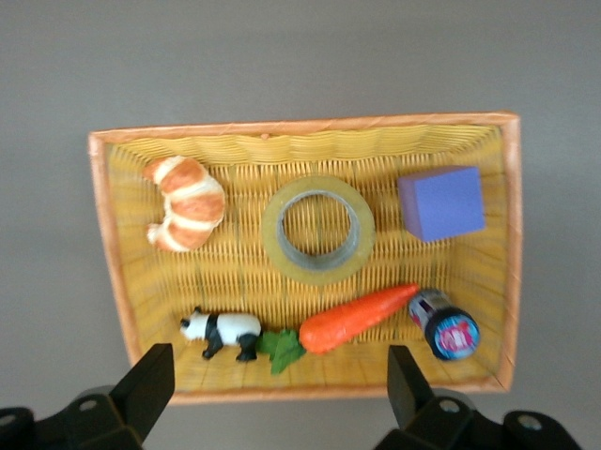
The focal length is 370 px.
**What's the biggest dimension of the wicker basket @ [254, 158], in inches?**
15.7 in

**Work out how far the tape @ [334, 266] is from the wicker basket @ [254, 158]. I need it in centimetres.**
14.1 cm

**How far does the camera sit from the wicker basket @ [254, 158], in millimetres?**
385 mm

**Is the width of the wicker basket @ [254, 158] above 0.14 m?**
yes

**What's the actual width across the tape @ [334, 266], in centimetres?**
10.9 cm

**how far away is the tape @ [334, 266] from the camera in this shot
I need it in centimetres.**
37.0 cm

